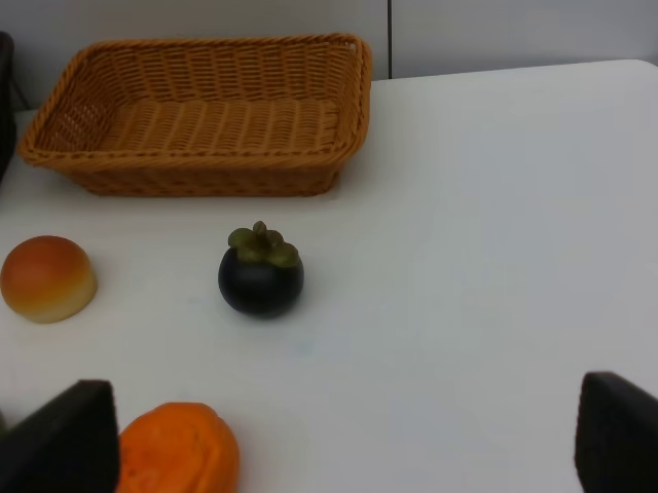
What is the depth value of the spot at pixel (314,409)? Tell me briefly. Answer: About 408 millimeters from the camera.
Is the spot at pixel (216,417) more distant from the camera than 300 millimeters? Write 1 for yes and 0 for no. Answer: 1
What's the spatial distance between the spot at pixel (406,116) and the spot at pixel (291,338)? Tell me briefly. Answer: Best guess: 284 millimeters.
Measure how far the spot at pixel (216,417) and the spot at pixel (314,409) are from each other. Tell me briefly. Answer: My estimate is 69 millimeters.
